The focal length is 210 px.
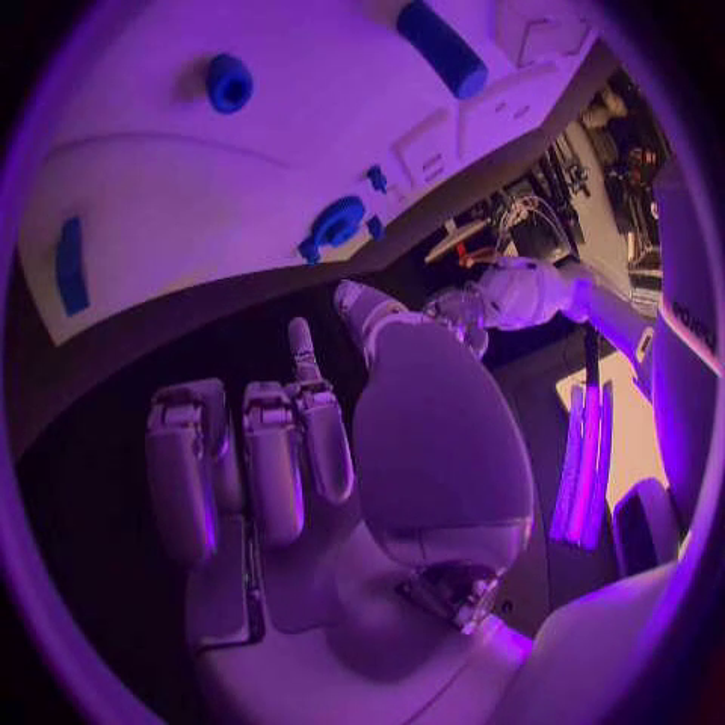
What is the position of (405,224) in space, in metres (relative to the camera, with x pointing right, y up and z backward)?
(0.097, 0.217, -0.362)

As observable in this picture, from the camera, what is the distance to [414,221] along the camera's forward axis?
0.38m

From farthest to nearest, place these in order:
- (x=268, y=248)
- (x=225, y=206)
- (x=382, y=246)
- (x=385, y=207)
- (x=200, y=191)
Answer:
1. (x=382, y=246)
2. (x=385, y=207)
3. (x=268, y=248)
4. (x=225, y=206)
5. (x=200, y=191)

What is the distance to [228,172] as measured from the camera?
75 mm

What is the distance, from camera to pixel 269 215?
0.13 meters

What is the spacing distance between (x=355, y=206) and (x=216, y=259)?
130 mm

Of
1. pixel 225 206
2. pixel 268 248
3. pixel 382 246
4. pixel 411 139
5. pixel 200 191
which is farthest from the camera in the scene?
pixel 382 246

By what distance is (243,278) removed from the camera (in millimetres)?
187

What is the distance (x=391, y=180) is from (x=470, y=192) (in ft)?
1.06

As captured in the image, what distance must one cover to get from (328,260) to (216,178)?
24.4 centimetres

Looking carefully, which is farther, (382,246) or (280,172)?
(382,246)

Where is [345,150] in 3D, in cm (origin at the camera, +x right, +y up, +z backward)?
(-0.8, 11.7, -11.2)

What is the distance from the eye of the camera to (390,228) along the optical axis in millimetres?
340

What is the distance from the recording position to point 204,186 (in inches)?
2.79

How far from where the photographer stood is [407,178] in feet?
0.63

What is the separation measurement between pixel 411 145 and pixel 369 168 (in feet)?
0.13

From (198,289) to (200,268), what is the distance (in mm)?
29

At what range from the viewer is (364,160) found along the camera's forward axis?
0.13 metres

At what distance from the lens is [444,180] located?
0.799 ft

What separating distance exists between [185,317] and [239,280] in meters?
0.07

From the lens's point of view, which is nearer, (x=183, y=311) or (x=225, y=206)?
(x=225, y=206)

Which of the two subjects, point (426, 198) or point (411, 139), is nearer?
point (411, 139)

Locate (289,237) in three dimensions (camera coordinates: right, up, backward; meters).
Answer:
(-0.065, 0.096, -0.178)
